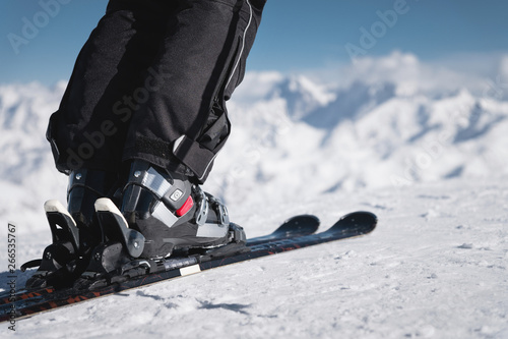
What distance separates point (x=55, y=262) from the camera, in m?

It's about 1.027 m away.

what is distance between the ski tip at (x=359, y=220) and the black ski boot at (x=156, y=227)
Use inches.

The distance is about 29.6 in.

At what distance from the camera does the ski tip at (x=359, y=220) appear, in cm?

That's 166.7 cm.

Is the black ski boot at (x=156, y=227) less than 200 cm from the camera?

Yes

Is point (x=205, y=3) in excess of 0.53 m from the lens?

Yes

